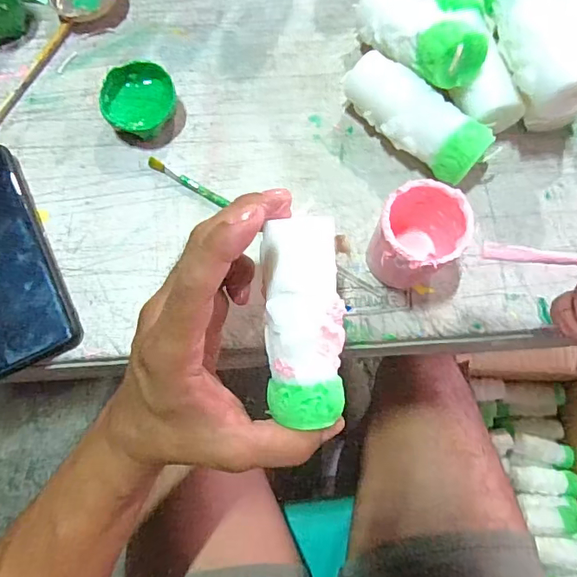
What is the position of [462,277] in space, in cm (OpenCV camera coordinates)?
(11.6, -0.8, 34.0)

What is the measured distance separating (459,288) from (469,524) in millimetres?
287

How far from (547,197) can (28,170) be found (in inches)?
14.85

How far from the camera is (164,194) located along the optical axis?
0.347 m

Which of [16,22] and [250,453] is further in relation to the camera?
[16,22]

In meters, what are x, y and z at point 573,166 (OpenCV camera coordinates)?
(0.202, -0.088, 0.364)

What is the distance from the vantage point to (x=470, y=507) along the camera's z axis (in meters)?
0.505

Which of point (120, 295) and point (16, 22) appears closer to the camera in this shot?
point (120, 295)

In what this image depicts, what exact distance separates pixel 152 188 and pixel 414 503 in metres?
0.413

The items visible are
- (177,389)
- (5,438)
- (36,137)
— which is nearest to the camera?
(177,389)

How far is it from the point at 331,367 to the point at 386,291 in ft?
0.324

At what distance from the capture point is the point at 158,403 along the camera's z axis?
0.805 feet

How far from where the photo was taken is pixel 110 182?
34.9cm

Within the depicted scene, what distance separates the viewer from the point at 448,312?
33.2 centimetres

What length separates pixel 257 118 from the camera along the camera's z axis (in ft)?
1.211

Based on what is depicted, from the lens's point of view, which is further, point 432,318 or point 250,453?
point 432,318

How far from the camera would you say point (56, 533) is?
28.3cm

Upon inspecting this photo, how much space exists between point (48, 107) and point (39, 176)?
0.061 metres

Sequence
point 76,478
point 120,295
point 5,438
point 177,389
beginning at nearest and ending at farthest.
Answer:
point 177,389 → point 76,478 → point 120,295 → point 5,438

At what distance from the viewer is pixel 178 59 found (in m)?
0.380

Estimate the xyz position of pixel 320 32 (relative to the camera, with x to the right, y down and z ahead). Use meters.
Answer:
(0.025, -0.208, 0.392)

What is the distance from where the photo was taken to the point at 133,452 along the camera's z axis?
269mm

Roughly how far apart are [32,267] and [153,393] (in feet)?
0.475
